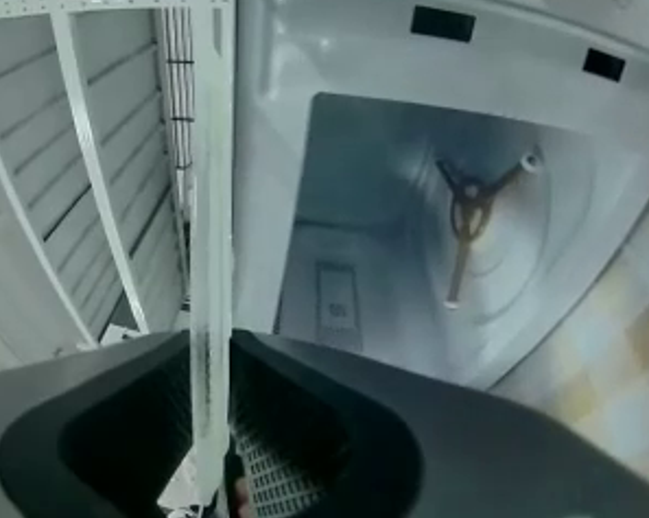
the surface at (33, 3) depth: 15 in
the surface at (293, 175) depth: 5 in
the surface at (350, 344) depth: 16 in
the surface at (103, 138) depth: 30 in
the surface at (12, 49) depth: 24 in
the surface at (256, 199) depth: 6 in
